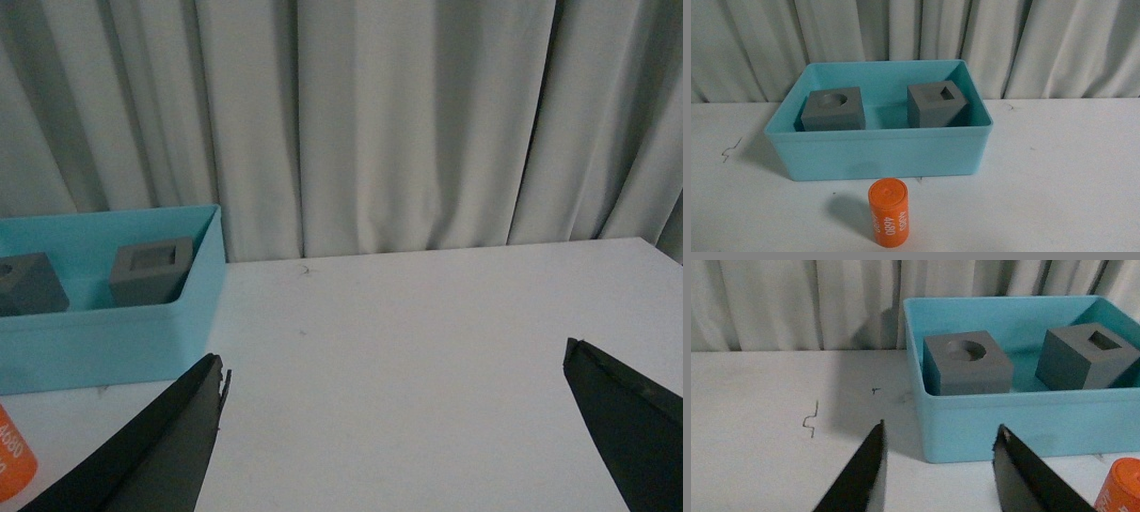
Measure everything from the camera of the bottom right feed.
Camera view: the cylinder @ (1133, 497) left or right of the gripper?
right

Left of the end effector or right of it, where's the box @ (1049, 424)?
right

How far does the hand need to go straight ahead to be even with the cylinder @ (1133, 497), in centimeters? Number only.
11.7

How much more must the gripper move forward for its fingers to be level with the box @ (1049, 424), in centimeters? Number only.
22.9

